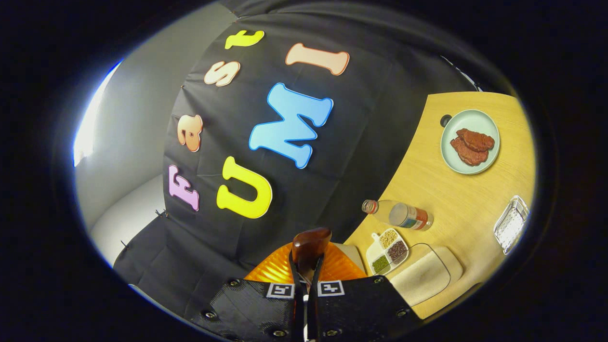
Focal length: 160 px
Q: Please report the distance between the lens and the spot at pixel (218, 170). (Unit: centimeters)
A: About 74.7 centimeters from the camera.
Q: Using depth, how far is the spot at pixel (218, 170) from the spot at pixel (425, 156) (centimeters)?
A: Approximately 94.0 centimeters.
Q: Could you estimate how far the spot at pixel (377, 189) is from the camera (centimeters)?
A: The spot at pixel (377, 189) sits about 65.5 centimeters away.
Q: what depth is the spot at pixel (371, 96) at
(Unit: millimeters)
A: I'd say 536 millimeters.
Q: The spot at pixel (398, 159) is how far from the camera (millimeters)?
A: Depth: 597 millimeters.
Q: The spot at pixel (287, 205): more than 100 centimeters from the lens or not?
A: Nope.
